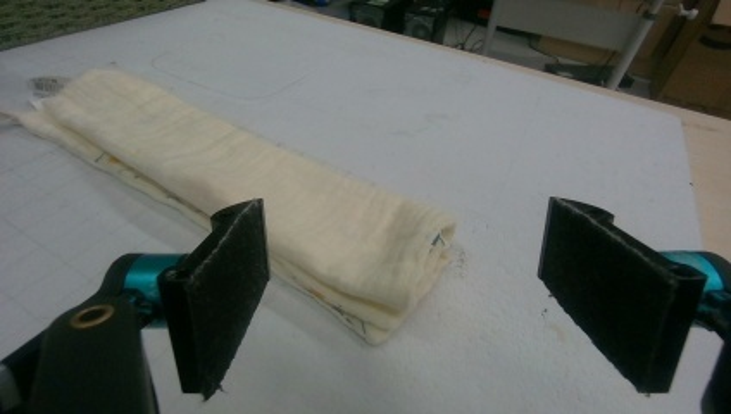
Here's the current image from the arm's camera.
what depth is the point at (347,344) at
In inches, please. A rough figure will do. 6 inches
What is the depth value of the point at (471,370)? In inches, please. A rough figure will do. 6 inches
How far back from the lens is the point at (657,59)? In inches, please. A rough figure will do. 80 inches
am i right that the point at (350,287) is further from camera than the point at (661,382)
True or false? true
Judging from the image, how far is the point at (573,226) from the point at (347,344)? In inches, please. A rough figure will do. 4 inches
